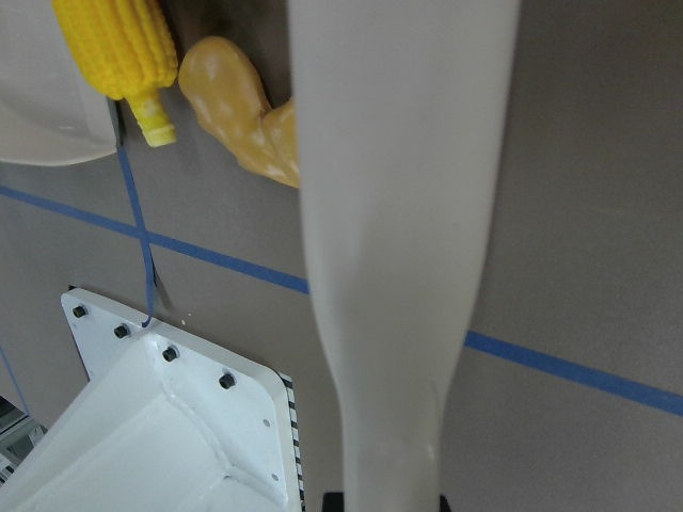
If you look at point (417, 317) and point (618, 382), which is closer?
point (417, 317)

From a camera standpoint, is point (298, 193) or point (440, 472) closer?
point (298, 193)

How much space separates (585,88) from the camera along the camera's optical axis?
17.4cm

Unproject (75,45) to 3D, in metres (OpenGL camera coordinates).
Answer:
(-0.131, 0.103, -0.241)

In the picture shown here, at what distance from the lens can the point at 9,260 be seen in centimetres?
53.0

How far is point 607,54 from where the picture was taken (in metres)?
0.166

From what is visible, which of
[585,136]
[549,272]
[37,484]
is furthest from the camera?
[37,484]

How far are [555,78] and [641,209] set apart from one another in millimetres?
58

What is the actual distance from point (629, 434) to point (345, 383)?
14.1 centimetres

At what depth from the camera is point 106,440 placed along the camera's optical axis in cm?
38.0

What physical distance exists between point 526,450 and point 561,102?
0.581 ft

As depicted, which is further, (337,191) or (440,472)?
(440,472)

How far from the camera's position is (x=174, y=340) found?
1.254 feet

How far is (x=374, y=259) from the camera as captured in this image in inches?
7.15

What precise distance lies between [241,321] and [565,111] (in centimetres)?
24.6

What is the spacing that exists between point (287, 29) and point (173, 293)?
0.228 meters

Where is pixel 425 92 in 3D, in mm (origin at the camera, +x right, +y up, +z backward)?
(29, 57, -173)

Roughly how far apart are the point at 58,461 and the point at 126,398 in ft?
0.200

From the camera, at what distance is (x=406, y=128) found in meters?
0.177

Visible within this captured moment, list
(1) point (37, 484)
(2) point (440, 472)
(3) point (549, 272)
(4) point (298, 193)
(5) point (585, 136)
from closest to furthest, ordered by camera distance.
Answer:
(5) point (585, 136), (3) point (549, 272), (4) point (298, 193), (2) point (440, 472), (1) point (37, 484)

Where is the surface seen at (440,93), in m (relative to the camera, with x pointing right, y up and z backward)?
(0.034, 0.057, -0.174)

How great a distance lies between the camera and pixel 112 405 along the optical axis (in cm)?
38.2

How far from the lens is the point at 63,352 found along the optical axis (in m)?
0.560
